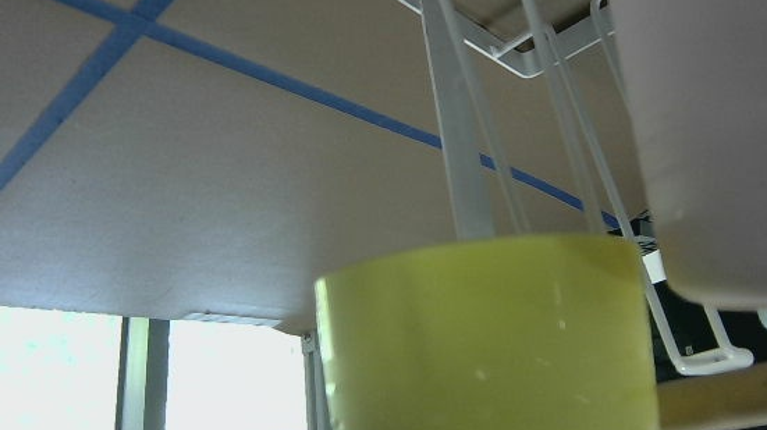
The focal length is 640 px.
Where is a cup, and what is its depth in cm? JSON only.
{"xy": [490, 386], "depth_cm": 9.1}
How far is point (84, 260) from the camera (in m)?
0.467
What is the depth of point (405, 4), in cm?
24.7
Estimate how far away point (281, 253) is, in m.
0.508
